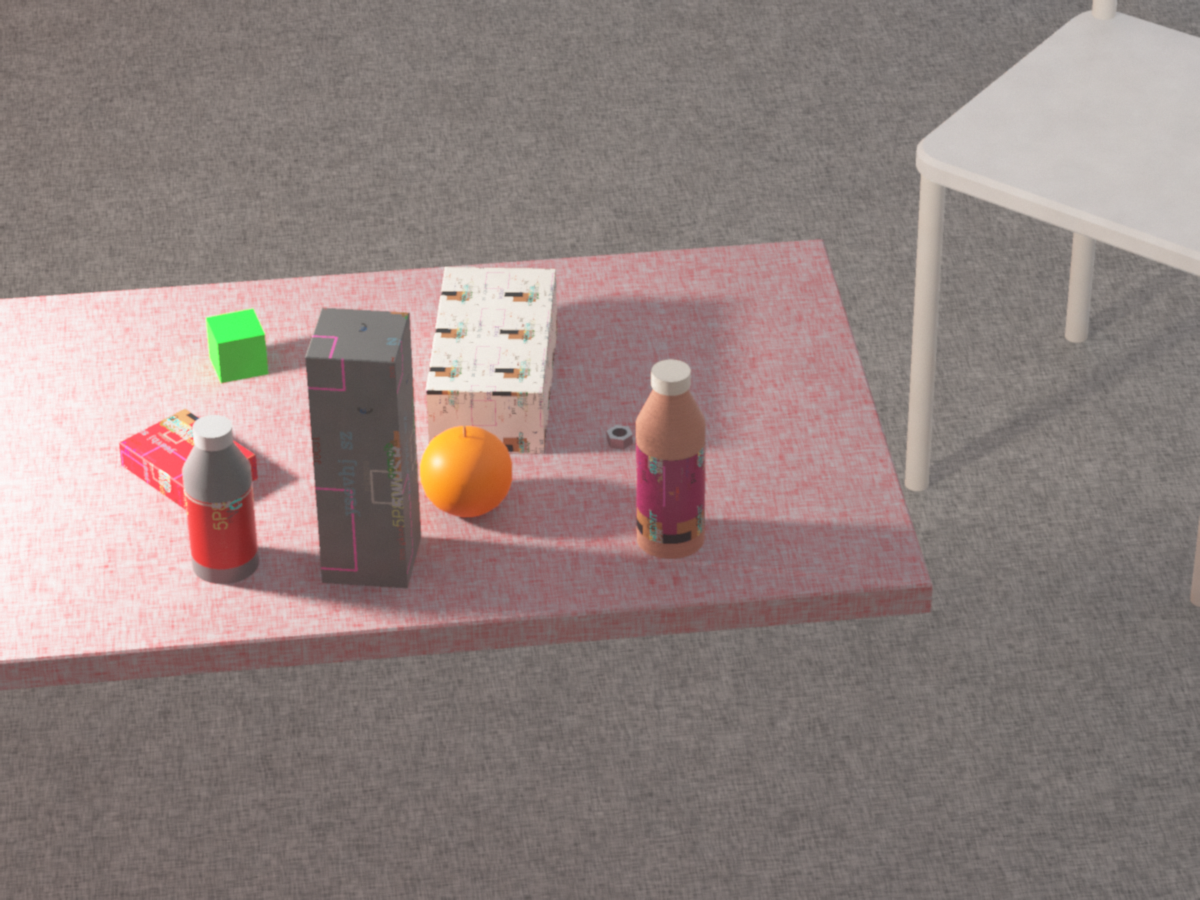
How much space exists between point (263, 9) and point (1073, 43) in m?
1.477

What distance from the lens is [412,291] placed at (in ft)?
9.995

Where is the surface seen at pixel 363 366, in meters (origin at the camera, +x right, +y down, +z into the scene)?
(-0.177, -0.063, 2.583)

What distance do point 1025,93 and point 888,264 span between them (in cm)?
59.0

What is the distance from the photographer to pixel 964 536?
4.005m

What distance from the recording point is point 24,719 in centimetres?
375.9

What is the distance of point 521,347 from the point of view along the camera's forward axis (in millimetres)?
2863

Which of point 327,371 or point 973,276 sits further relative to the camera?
point 973,276

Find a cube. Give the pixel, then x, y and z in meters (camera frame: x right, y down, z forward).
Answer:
(237, 345), at (-0.307, -0.089, 2.918)

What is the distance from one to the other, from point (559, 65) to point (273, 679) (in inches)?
54.51

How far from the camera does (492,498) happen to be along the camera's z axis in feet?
9.022

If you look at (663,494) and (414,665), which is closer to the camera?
(663,494)

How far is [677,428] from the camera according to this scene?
8.738 ft

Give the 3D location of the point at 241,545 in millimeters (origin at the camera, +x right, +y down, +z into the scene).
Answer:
(-281, 75, 2697)

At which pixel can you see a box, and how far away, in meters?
(494, 354), 2.855 meters

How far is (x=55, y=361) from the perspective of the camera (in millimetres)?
2964

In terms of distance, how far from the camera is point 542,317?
2898mm

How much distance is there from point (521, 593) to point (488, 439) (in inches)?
5.34

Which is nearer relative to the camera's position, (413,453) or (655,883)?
(413,453)
